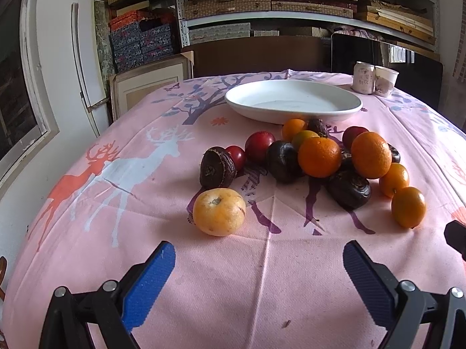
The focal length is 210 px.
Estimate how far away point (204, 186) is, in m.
0.215
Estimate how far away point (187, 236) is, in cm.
16.9
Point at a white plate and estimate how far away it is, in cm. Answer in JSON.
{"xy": [271, 101], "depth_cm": 39.4}
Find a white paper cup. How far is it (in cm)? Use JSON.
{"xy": [386, 77], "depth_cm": 42.8}
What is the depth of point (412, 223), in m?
0.145
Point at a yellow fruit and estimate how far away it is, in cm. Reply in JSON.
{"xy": [220, 209], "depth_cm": 15.2}
